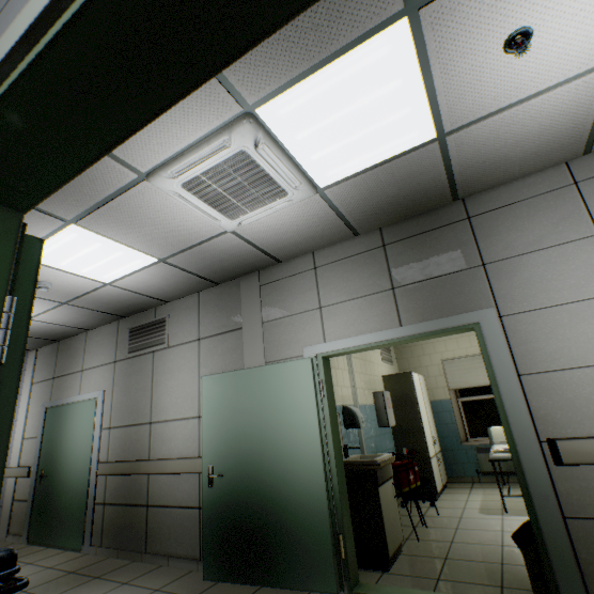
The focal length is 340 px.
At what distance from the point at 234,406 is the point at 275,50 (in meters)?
3.28

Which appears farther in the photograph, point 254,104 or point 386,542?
point 386,542

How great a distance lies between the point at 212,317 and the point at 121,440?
230 centimetres

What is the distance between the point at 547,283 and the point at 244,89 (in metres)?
2.73

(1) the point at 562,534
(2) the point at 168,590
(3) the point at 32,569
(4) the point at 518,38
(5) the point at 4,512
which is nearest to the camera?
(4) the point at 518,38

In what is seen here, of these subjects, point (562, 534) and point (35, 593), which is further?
point (35, 593)

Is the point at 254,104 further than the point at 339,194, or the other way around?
the point at 339,194

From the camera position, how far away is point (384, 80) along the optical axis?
2.06 m

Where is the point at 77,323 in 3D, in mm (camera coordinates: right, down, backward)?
(-3636, 432, -5531)

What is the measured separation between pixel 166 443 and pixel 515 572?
3.94 m

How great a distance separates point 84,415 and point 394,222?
5527mm

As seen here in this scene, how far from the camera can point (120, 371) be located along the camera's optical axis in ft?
17.4

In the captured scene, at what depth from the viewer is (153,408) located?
4.72 metres

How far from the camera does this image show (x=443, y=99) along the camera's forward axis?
2241 millimetres

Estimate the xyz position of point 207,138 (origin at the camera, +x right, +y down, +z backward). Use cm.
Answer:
(-61, -108, -230)

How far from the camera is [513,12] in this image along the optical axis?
1.79m

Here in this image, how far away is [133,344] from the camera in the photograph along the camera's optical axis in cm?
528

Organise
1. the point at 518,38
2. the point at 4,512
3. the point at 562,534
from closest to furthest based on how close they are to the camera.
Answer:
1. the point at 518,38
2. the point at 562,534
3. the point at 4,512

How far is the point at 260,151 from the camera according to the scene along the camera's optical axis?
2.39m

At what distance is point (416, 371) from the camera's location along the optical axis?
25.9 ft

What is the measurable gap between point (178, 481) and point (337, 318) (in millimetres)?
2830

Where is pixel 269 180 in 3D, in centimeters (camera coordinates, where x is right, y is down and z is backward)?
(-22, -92, -269)

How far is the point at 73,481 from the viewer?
5.17m
